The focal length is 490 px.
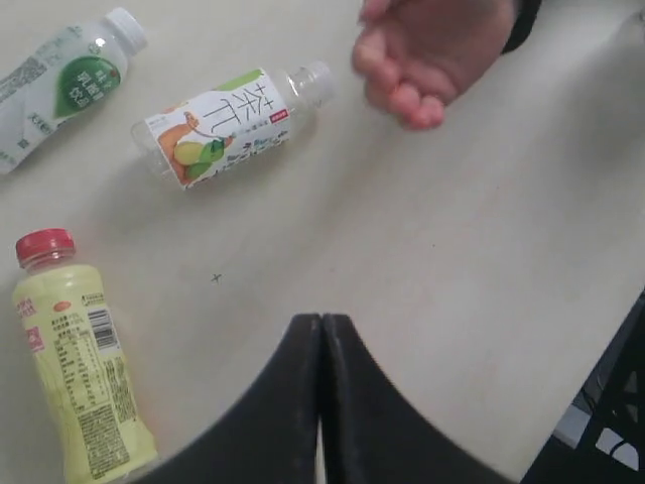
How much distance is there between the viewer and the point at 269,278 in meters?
0.447

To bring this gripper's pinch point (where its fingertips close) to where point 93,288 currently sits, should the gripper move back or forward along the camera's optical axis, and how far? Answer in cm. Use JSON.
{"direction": "forward", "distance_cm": 26.4}

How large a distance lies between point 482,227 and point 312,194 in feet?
0.546

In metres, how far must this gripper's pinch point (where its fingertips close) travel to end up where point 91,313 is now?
0.312

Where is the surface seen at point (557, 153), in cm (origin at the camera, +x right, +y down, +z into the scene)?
(24.0, -6.7, 50.7)

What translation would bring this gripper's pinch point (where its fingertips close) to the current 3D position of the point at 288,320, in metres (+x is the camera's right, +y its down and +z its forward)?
(-0.030, 0.057, 0.320)

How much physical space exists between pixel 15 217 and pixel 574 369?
0.517 meters

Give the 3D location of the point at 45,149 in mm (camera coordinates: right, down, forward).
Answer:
(-249, -63, 454)

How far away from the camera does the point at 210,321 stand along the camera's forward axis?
0.433 meters

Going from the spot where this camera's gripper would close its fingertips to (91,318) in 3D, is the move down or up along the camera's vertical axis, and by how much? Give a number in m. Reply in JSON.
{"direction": "down", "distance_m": 0.042}

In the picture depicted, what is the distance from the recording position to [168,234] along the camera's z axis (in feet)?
1.467

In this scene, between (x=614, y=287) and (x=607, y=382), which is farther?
(x=607, y=382)

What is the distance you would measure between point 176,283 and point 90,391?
0.368 feet

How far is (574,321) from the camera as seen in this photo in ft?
1.534

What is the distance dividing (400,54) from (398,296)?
0.220m

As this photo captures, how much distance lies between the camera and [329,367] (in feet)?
0.313

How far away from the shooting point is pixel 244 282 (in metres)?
0.443

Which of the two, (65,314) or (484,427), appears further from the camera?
(484,427)

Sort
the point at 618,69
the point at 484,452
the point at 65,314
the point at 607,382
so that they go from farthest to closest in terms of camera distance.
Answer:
the point at 607,382 → the point at 618,69 → the point at 484,452 → the point at 65,314

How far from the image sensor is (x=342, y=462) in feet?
0.224

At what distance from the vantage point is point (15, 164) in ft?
1.382

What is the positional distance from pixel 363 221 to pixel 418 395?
0.163m

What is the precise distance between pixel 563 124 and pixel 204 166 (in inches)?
14.42

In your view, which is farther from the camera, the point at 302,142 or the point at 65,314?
the point at 302,142

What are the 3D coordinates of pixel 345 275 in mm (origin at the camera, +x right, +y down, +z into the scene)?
(22, 52, 455)

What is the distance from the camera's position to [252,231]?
45.5cm

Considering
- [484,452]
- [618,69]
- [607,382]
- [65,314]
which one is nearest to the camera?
[65,314]
